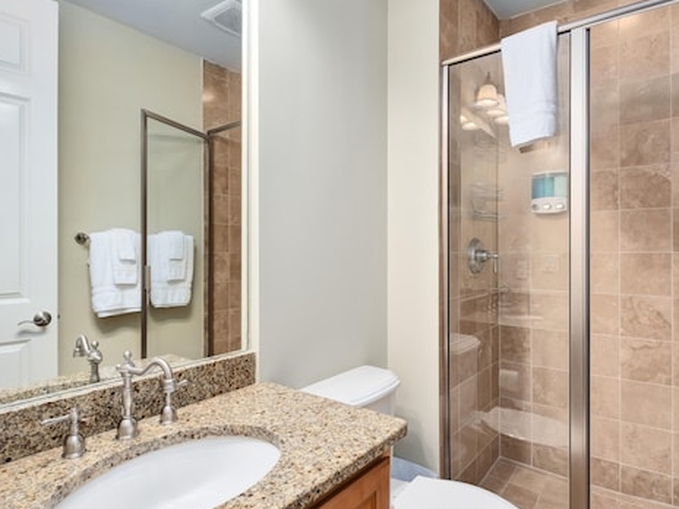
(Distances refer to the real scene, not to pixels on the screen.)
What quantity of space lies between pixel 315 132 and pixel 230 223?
1.60 feet

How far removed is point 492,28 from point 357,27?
41.5 inches

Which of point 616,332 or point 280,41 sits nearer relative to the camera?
point 280,41

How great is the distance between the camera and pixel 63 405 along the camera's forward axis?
91 cm

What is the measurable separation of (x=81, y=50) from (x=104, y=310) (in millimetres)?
627

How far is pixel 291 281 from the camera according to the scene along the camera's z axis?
146 cm

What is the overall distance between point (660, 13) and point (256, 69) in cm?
199

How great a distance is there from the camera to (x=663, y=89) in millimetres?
1978

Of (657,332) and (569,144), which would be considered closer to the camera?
(569,144)

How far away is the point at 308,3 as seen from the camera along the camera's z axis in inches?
59.5

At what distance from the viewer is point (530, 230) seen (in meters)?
1.86

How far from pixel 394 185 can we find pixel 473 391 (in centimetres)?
106

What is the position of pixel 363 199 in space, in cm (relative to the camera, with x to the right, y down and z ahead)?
(11, -24, 180)

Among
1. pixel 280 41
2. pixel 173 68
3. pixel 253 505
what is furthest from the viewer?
pixel 280 41

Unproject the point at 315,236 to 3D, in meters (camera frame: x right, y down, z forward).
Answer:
(-0.09, -0.07, 1.56)

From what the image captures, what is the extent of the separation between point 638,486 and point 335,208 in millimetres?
2027

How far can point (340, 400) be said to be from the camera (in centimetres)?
140

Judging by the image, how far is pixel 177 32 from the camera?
1185 millimetres

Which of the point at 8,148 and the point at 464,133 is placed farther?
the point at 464,133

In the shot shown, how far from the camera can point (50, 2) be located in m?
0.95

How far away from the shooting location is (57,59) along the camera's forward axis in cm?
96

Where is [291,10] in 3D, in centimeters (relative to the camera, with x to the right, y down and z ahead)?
(-16, -84, 145)

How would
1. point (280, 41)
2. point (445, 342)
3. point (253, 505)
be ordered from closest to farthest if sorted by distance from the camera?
point (253, 505) < point (280, 41) < point (445, 342)
